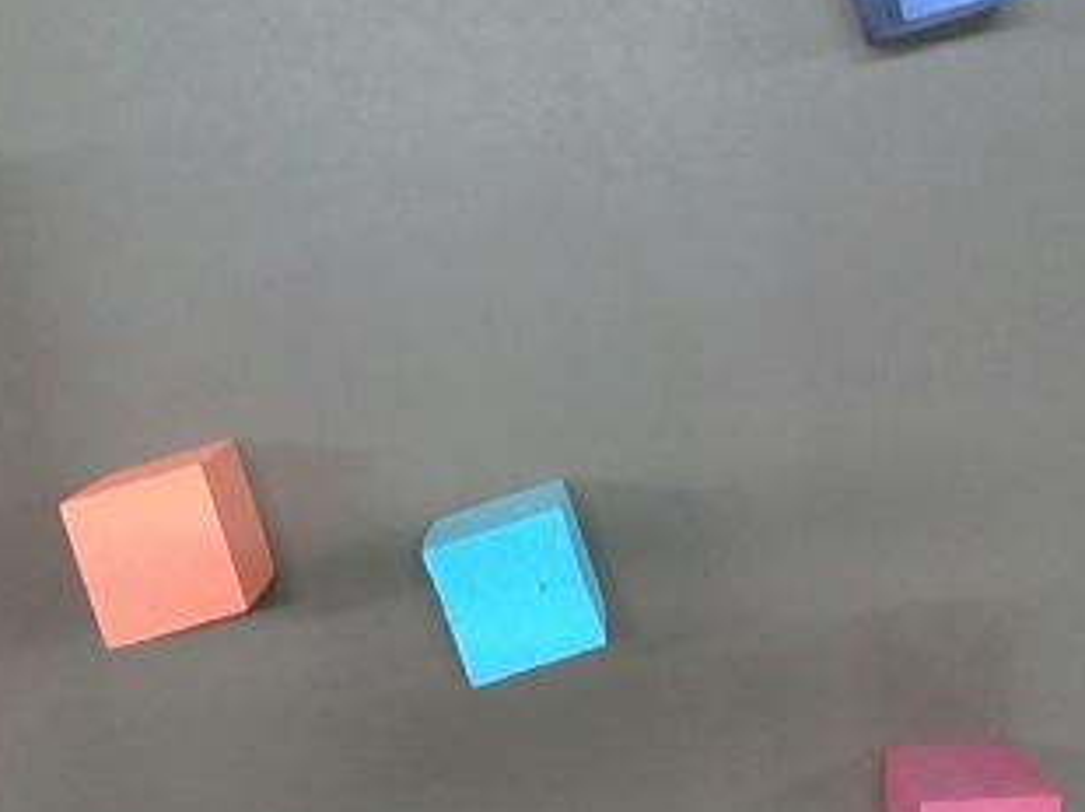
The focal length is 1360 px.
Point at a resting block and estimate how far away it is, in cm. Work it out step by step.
Pixel: (509, 565)
Edge pixels: (441, 609), (590, 559)
Size in the image = sqrt((590 - 441)^2 + (609 - 559)^2) = 157 px
True size ≈ 6.1 cm
Distance = focal length * true size / size in the image = 1360 * 6.1 / 157 = 52.8 cm
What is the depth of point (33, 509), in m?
0.59
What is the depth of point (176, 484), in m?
0.53
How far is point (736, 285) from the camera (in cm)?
57.5
